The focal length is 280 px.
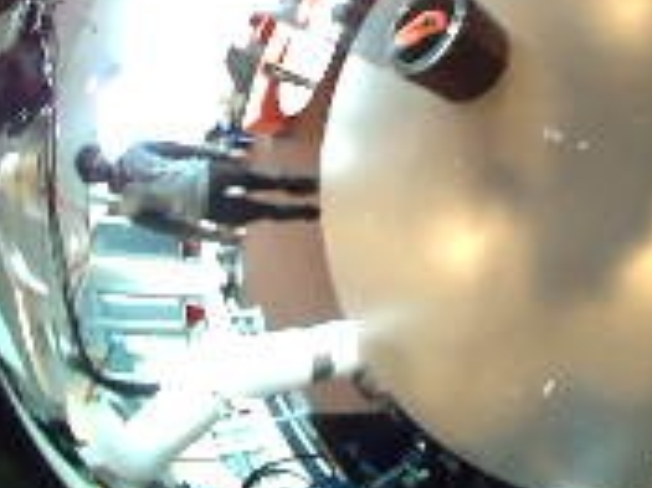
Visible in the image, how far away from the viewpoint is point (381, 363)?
452 mm

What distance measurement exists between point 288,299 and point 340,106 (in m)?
2.655

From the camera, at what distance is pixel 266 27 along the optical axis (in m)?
3.233

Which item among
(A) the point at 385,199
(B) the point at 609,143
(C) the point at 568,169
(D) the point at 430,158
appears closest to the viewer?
(B) the point at 609,143

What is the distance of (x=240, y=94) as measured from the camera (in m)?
4.350

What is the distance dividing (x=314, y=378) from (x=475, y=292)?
1.079 ft

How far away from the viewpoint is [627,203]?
0.430ft

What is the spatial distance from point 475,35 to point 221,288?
17.419ft

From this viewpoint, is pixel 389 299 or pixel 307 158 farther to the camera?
pixel 307 158

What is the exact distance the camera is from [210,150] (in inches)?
63.51

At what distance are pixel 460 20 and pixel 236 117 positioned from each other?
5.227 meters

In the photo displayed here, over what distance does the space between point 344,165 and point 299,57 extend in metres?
1.479

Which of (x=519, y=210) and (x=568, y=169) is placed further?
(x=519, y=210)

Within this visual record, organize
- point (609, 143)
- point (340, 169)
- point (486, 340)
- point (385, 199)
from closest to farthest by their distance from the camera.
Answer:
point (609, 143), point (486, 340), point (385, 199), point (340, 169)

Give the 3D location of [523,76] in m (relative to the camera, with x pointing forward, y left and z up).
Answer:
(0.198, -0.191, 0.168)

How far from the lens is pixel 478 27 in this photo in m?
0.179

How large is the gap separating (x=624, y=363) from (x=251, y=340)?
498 mm

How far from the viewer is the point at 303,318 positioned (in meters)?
2.721

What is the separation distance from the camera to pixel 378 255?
0.435 metres

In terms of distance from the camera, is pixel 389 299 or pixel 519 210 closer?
pixel 519 210

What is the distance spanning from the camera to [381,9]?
0.162 meters

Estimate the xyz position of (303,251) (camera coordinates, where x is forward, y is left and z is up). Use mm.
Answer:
(2625, 195, -66)

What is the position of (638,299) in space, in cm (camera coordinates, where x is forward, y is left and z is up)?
(13.2, -22.9, -6.9)
